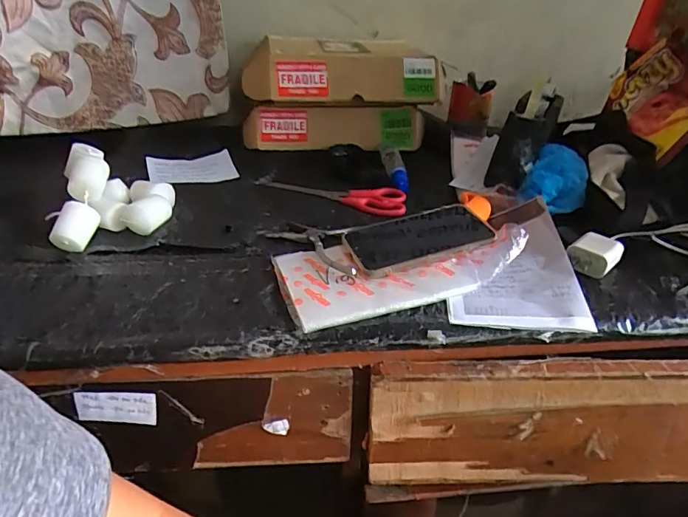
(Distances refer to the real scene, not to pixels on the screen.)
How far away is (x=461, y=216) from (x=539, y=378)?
0.646 feet

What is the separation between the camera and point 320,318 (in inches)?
15.89

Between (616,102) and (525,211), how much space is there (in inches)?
11.58

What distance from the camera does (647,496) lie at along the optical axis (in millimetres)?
546

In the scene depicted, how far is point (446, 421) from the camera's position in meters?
0.413

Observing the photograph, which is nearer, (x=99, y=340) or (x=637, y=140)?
(x=99, y=340)

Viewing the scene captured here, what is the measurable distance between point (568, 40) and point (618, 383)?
0.864 m

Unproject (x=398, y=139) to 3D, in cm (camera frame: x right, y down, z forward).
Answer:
(9.2, -19.9, 76.3)

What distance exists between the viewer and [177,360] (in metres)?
0.380

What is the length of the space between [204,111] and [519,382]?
609 millimetres

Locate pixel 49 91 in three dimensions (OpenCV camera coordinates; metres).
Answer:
(-0.452, -0.256, 0.698)

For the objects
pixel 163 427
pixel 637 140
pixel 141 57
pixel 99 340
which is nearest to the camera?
pixel 99 340

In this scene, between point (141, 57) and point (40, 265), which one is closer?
point (40, 265)

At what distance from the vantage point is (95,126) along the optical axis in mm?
726

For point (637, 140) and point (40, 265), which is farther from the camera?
point (637, 140)

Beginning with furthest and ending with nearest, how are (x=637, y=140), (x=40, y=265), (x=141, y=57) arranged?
(x=141, y=57) → (x=637, y=140) → (x=40, y=265)

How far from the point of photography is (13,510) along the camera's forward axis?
0.213 metres

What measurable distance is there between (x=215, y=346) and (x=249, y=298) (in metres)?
0.066

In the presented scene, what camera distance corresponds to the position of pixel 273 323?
1.323ft

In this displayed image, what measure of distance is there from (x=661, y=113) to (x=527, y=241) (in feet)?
1.108

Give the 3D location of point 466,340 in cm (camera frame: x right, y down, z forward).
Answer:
(10.9, 7.3, 40.4)

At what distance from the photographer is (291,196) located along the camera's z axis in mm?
616

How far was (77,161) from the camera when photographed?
0.523 meters
